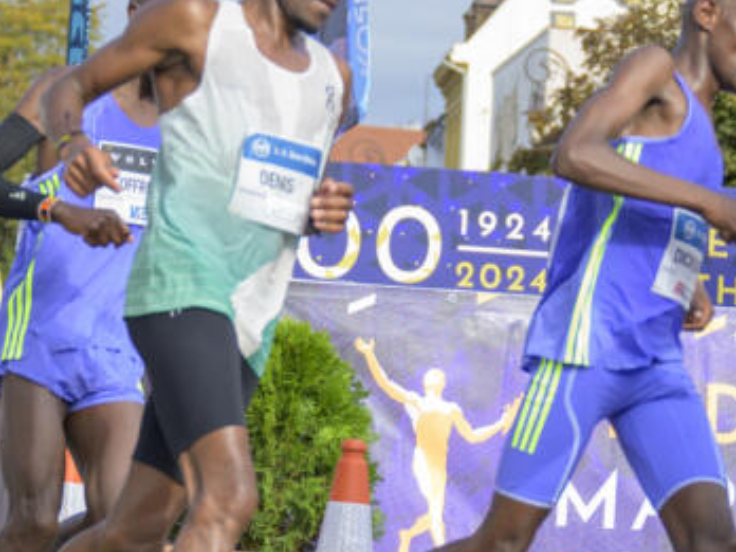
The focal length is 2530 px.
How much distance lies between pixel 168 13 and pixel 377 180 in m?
13.5

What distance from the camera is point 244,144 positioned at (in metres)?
5.56

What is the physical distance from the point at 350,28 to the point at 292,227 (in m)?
7.35

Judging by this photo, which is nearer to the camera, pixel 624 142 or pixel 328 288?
pixel 624 142

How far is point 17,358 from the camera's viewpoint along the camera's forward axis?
7102mm

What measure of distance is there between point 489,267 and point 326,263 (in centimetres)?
161

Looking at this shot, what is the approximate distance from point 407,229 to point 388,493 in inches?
415

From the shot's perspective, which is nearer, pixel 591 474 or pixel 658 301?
pixel 658 301

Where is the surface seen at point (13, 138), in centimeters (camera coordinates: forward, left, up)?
(557, 78, 30)

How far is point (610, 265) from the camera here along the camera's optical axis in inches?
233

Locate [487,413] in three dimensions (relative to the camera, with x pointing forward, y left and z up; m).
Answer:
(9.13, -0.43, -0.49)

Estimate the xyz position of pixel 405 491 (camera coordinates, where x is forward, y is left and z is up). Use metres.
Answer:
(9.04, -0.13, -0.77)

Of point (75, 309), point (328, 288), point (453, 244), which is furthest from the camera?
point (453, 244)

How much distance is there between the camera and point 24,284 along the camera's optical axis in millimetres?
7265

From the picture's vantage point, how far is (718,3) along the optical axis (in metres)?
6.15

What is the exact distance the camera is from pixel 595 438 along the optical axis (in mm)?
9087

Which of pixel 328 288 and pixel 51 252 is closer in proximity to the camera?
pixel 51 252

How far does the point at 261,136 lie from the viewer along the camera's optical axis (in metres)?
5.57

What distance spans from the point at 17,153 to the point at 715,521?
1798 mm

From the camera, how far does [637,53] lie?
6.07 meters

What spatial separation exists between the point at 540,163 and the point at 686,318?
56674mm

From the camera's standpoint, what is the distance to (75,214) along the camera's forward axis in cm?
567

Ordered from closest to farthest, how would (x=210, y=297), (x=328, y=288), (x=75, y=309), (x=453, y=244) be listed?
(x=210, y=297) → (x=75, y=309) → (x=328, y=288) → (x=453, y=244)
